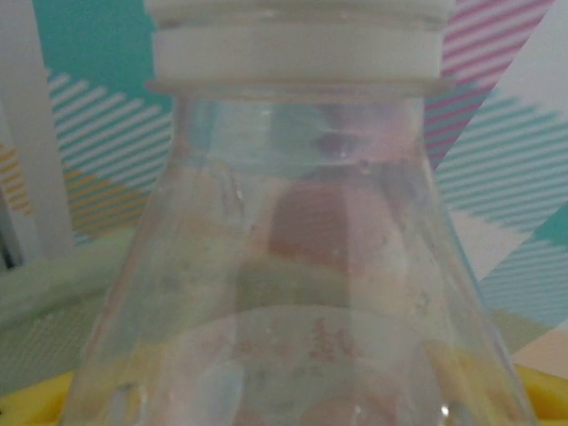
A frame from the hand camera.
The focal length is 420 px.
Point x=108, y=115 or point x=78, y=216, which one's closer?
Answer:
point x=108, y=115
Point x=257, y=207 or point x=113, y=200, which one's closer?
Answer:
point x=257, y=207
Point x=532, y=51 or point x=46, y=150, which one's closer?
Answer:
point x=532, y=51
